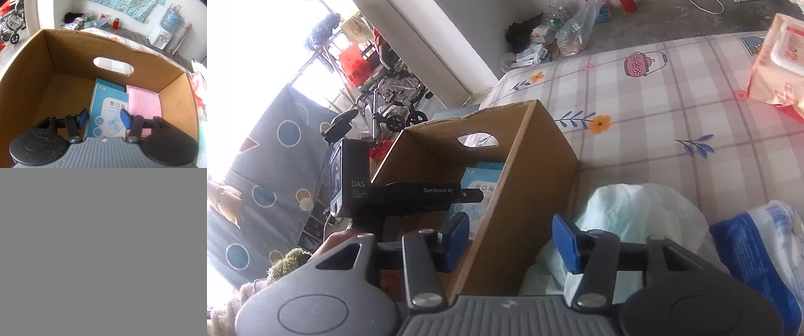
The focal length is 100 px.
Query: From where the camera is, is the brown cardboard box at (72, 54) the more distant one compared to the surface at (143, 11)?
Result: No.
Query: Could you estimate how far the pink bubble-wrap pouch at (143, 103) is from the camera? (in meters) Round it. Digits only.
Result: 0.18
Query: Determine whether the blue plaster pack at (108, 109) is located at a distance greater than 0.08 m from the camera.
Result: Yes.
